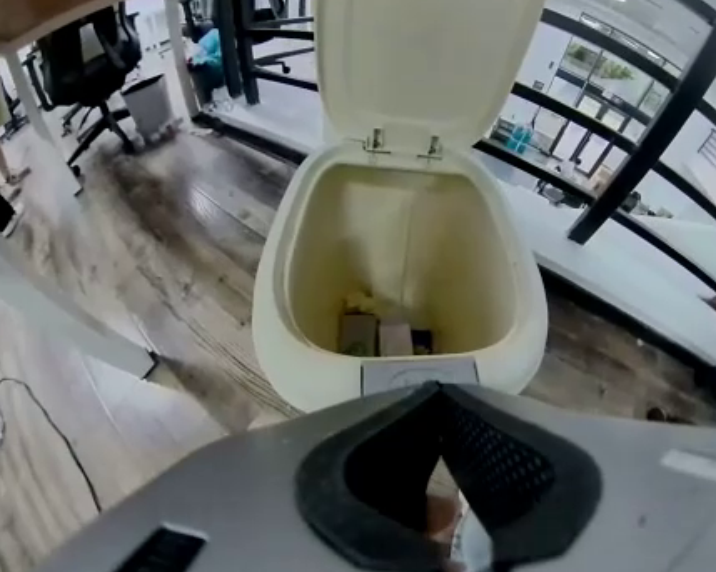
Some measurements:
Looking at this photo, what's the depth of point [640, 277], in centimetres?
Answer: 47.9 centimetres
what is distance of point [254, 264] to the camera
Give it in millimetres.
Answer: 676 millimetres
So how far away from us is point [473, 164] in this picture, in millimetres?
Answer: 244 millimetres
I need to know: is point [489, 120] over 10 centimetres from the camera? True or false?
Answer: true
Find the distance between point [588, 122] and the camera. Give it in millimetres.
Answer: 332 millimetres
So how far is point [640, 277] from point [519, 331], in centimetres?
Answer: 83.5 centimetres
